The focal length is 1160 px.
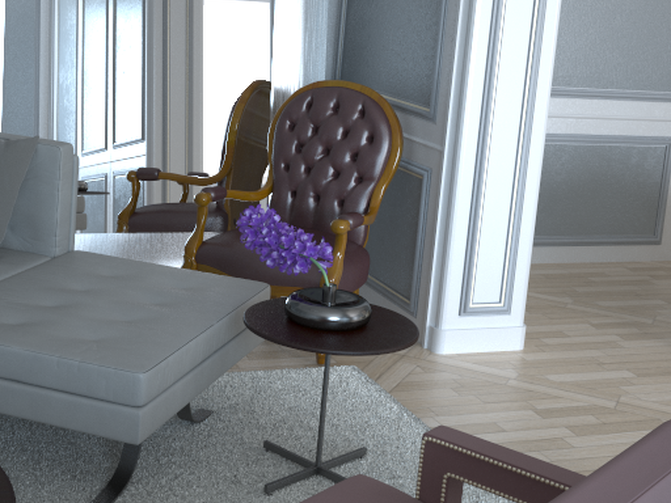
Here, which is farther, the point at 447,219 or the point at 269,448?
the point at 447,219

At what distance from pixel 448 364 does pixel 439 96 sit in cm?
86

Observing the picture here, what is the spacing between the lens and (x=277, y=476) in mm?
2826

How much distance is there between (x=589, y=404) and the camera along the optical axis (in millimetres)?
3546

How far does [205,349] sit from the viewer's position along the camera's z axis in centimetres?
270

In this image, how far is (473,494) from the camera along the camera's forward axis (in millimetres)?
2841

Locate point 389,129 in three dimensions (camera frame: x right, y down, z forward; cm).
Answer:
(18, -41, 388)

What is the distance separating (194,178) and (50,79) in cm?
64

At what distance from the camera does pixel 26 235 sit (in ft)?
10.5

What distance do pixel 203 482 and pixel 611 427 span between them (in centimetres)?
125

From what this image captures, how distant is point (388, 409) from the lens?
130 inches

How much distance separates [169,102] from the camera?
13.6 feet

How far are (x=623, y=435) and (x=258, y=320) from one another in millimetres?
1203

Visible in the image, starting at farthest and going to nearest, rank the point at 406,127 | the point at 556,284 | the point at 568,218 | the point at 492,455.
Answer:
the point at 568,218, the point at 556,284, the point at 406,127, the point at 492,455

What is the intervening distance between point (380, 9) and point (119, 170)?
3.62ft

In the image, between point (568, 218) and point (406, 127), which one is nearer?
point (406, 127)

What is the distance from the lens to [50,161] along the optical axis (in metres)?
3.13

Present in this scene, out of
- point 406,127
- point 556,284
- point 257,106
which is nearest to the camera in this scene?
point 406,127

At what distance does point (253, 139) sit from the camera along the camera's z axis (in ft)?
14.1

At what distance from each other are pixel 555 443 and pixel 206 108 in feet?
5.82

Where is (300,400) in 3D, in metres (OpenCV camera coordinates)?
(-0.10, 0.41, 3.30)

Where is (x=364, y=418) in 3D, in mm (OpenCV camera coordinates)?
(78, 451, 3232)

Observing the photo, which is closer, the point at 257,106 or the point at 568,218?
the point at 257,106
